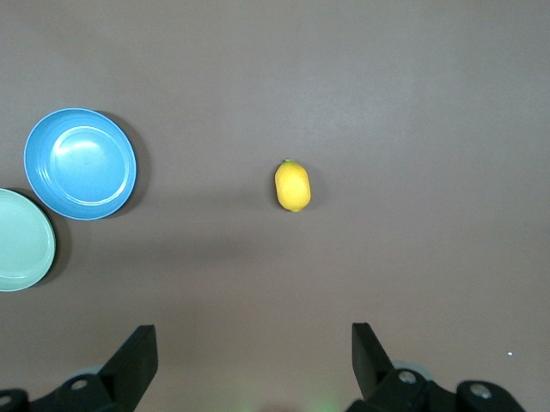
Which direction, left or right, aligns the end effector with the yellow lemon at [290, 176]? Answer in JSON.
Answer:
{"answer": "right"}
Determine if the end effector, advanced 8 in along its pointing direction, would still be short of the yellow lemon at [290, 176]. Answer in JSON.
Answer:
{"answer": true}
